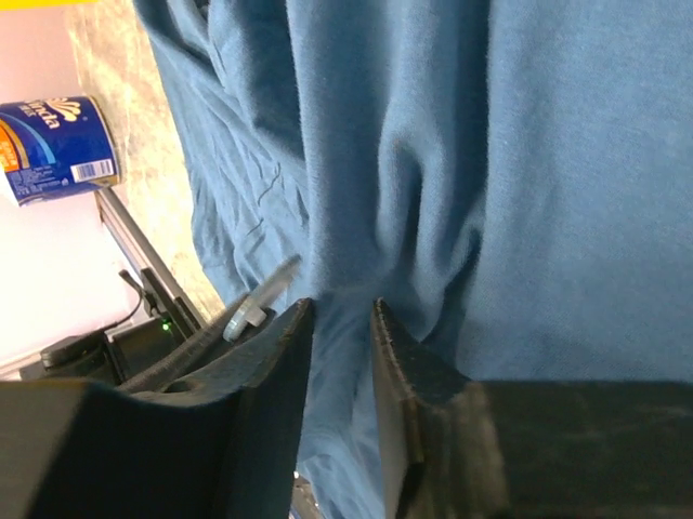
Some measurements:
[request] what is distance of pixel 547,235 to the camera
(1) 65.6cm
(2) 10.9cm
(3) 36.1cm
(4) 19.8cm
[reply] 2
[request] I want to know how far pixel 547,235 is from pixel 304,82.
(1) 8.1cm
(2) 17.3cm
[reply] 1
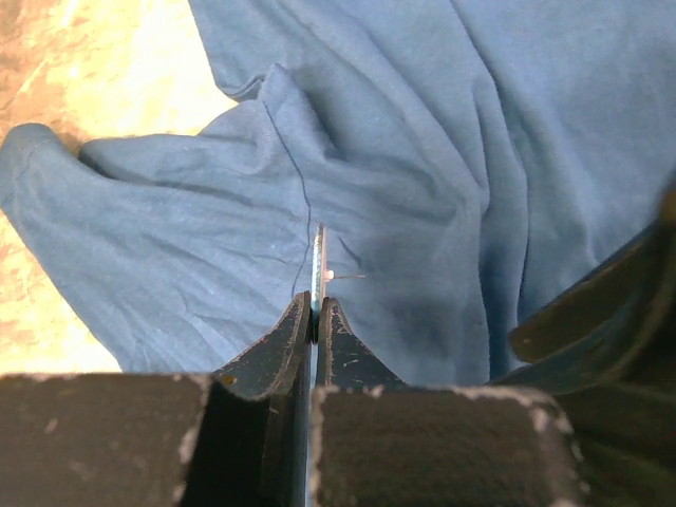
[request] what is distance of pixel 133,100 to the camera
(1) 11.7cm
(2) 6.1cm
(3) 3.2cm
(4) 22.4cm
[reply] 4
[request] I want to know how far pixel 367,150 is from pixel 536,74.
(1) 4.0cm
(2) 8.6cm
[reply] 2
